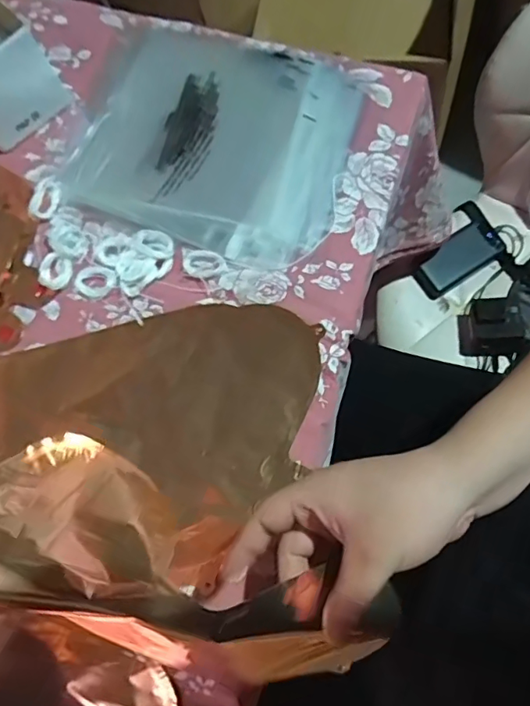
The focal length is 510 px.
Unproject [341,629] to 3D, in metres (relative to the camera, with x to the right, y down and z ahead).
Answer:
(0.047, 0.167, 0.281)

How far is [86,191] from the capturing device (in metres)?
0.562

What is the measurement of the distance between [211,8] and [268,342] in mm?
1119

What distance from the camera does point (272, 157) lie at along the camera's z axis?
54.2cm

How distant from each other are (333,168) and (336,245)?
86mm

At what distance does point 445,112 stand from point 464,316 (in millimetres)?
563

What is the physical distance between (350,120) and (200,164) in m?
0.158

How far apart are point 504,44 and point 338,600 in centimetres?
74.5

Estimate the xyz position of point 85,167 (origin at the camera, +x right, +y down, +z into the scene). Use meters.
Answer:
(-0.166, -0.172, 0.571)

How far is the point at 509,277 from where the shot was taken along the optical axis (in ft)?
2.704

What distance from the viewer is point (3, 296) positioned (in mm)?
536

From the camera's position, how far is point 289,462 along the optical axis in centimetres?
43.2

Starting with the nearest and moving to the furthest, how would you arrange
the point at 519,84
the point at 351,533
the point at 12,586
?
the point at 12,586
the point at 351,533
the point at 519,84

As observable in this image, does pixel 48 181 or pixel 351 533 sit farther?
pixel 48 181

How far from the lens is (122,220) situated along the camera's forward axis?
54.6 cm

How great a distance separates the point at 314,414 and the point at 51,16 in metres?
0.534

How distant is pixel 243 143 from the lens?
1.814ft

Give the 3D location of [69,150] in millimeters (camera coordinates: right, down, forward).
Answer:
(-188, -195, 598)

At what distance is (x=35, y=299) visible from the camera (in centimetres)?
53.0

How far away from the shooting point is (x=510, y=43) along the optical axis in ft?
2.313

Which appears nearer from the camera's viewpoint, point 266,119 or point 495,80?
point 266,119

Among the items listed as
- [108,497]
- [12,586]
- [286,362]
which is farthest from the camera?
[286,362]

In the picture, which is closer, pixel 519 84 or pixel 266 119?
pixel 266 119
